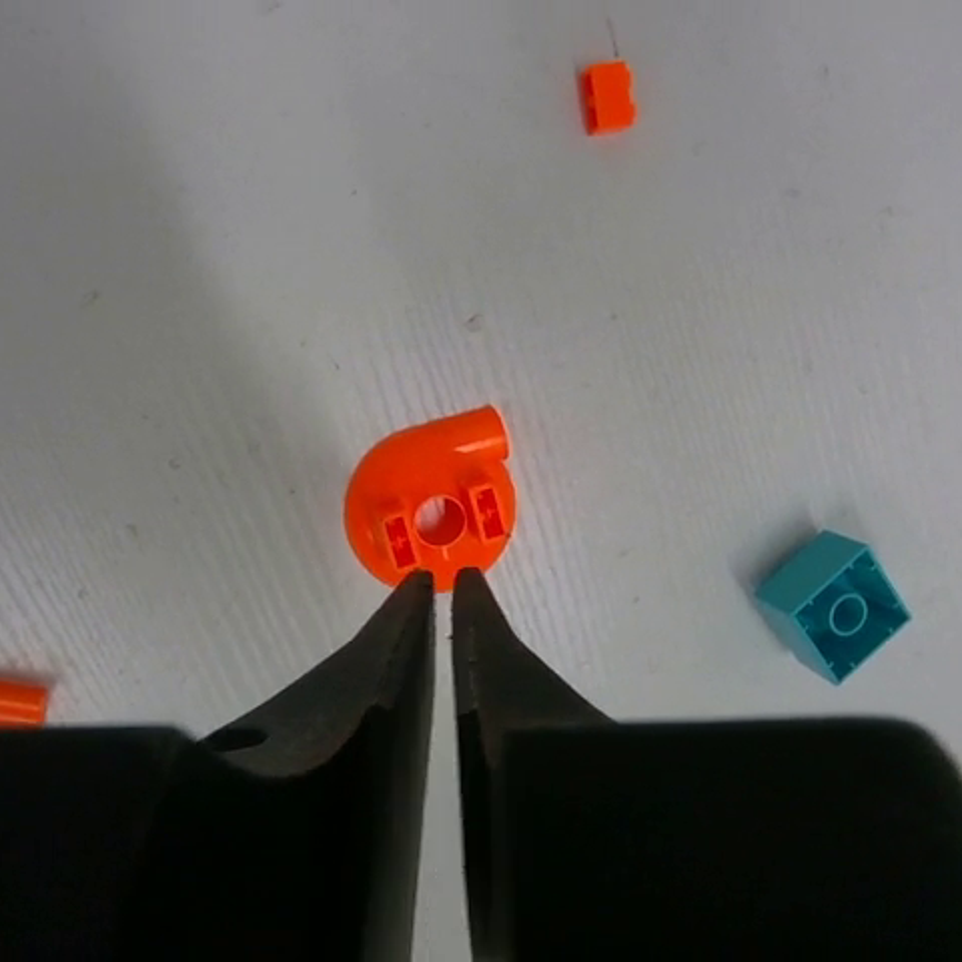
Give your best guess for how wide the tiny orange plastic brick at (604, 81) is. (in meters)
0.012 meters
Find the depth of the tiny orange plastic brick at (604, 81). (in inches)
7.9 inches
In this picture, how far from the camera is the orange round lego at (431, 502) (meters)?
0.210 meters
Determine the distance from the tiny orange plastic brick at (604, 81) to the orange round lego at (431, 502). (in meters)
0.117 meters
